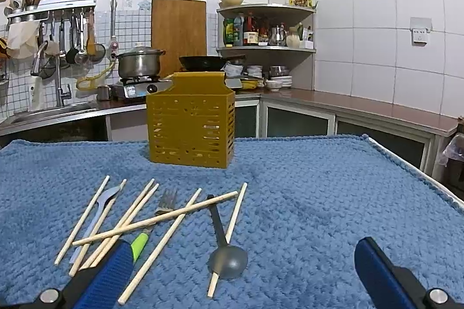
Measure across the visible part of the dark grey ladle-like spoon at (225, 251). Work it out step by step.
Real span ≈ 3.1 cm
Endpoints: (213, 251), (245, 251)
Apparent span = 245 - 213 = 32 px
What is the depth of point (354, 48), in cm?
161.2
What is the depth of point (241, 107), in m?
1.57
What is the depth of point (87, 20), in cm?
130.0
